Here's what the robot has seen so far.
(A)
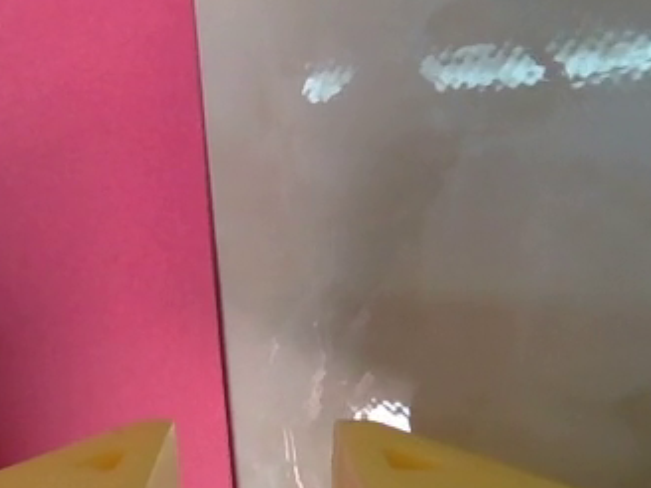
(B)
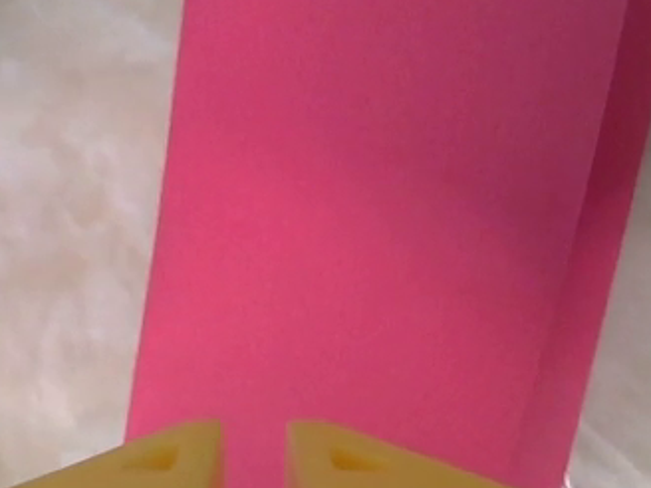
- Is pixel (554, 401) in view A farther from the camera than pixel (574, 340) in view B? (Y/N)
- N
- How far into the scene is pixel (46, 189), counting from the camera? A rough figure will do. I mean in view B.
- About 19 cm
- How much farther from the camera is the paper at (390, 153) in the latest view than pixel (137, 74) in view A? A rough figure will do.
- 4 cm
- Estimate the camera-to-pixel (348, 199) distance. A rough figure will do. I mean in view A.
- About 10 cm
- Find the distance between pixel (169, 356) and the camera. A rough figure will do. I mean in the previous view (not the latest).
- About 12 cm
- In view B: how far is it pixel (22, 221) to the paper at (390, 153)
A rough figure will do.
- About 10 cm
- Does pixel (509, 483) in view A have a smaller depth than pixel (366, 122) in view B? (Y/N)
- Y
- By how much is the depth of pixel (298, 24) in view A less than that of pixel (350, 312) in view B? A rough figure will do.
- 7 cm
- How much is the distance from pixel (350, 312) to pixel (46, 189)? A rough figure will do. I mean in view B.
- About 9 cm
